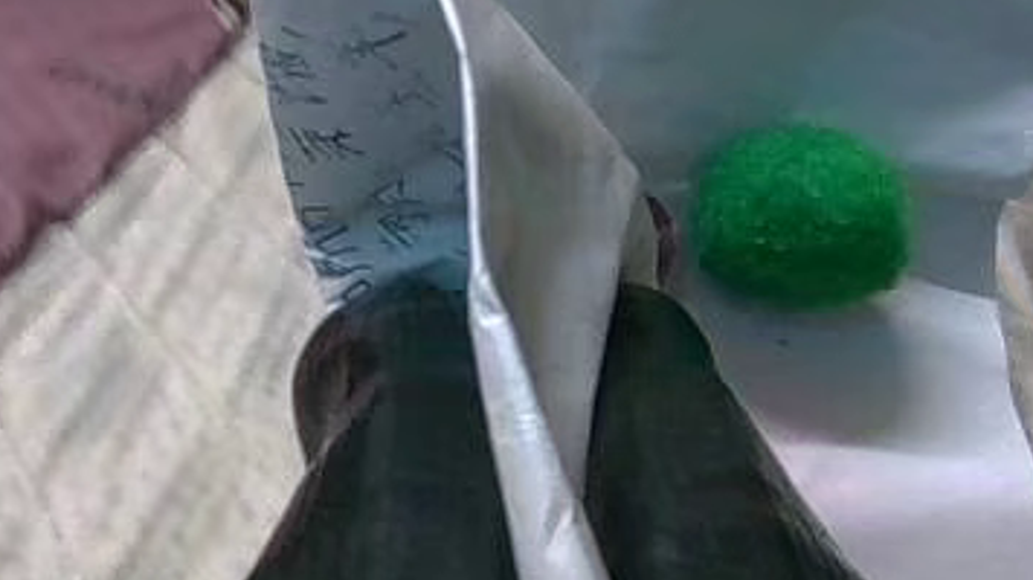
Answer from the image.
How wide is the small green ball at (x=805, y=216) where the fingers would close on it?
21 mm
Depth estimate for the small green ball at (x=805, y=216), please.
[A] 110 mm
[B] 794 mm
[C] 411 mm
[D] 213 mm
[A] 110 mm
